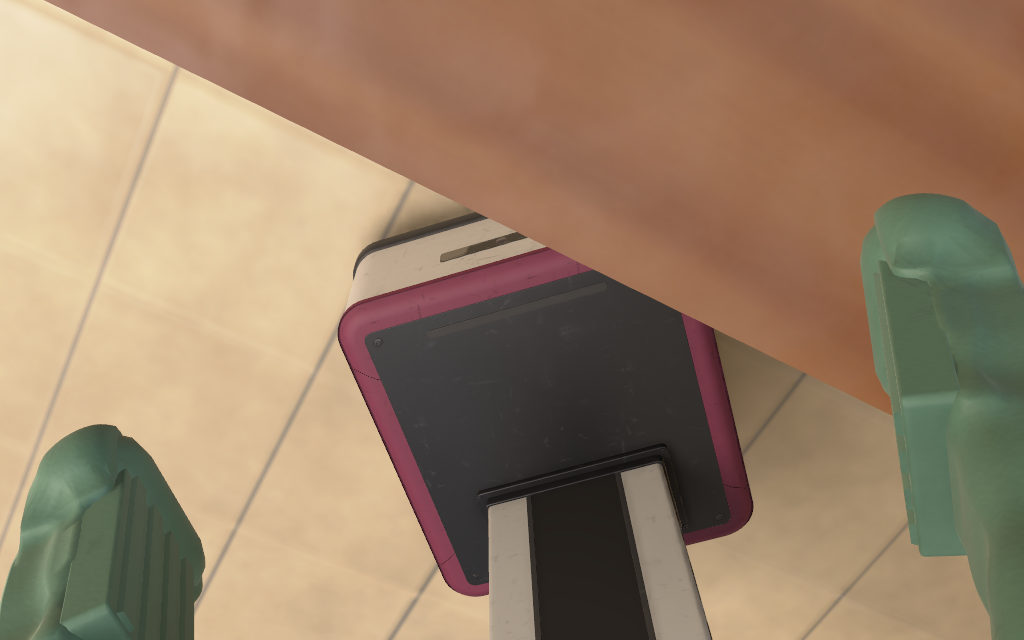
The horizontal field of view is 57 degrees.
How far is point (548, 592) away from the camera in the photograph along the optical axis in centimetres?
91.9

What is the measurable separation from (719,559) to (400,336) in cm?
73.1

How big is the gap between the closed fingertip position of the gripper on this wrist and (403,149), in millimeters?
146

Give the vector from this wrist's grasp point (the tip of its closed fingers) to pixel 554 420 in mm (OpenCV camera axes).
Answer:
(48, 100, 901)

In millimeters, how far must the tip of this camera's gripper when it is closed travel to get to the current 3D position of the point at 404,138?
146

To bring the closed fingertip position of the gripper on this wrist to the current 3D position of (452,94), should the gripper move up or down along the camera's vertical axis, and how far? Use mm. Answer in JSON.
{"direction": "up", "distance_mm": 73}

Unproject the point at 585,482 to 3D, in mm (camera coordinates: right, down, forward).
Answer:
(82, 182, 1050)

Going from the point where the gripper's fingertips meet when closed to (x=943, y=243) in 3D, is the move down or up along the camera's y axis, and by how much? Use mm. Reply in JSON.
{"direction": "up", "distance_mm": 20}

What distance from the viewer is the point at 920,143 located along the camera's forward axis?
0.27 metres

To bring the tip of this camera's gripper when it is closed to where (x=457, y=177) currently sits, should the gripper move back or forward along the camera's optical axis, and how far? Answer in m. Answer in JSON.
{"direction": "forward", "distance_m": 0.135}

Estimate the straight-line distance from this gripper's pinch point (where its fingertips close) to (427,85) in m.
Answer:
0.14

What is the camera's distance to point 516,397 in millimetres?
1021

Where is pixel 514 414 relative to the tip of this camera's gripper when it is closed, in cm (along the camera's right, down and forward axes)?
(0.3, 9.3, 89.6)

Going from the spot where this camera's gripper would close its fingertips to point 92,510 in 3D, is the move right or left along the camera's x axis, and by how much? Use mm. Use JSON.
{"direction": "left", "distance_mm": 53}

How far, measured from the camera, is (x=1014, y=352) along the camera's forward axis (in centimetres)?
9.6

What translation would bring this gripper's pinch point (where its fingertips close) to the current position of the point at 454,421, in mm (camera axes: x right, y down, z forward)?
(-63, 101, 898)

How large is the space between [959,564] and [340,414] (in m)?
0.98

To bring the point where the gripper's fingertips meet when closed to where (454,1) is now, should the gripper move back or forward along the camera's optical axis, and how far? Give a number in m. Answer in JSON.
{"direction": "forward", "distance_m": 0.112}

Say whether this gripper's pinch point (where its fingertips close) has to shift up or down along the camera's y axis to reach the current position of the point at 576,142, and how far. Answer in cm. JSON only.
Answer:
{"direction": "up", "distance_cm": 6.1}

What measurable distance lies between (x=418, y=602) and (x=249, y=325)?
534 millimetres
